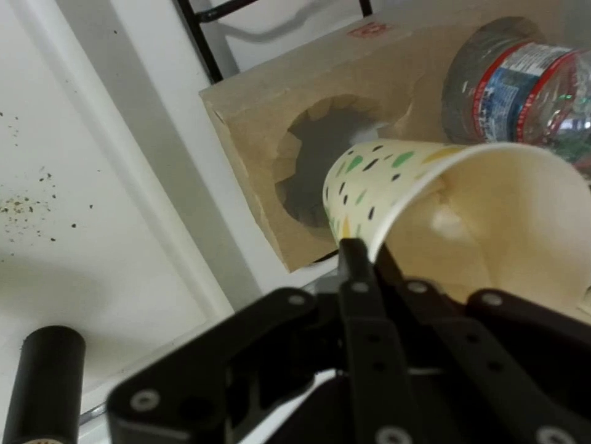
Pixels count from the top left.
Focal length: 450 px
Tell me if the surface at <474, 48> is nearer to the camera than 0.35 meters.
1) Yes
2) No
1

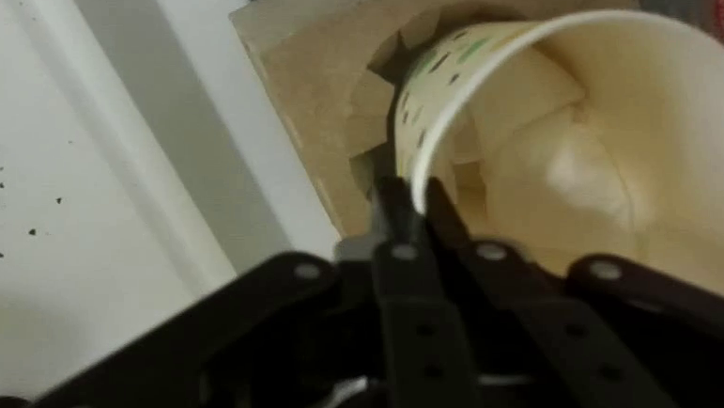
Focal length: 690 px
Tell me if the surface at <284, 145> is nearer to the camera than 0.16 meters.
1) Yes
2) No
2

